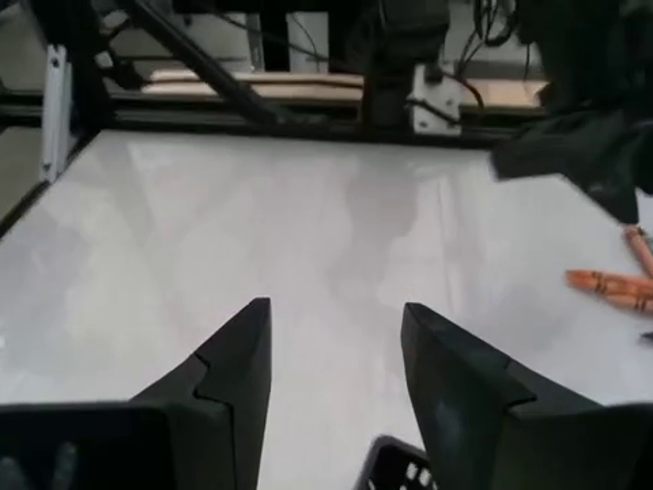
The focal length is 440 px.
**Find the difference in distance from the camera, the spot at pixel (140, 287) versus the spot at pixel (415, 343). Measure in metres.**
Roughly 0.278 meters

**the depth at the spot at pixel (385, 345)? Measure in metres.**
Roughly 0.332 meters

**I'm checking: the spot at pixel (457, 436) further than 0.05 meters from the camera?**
Yes

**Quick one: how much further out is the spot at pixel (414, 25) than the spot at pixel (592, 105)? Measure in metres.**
Roughly 0.157 meters

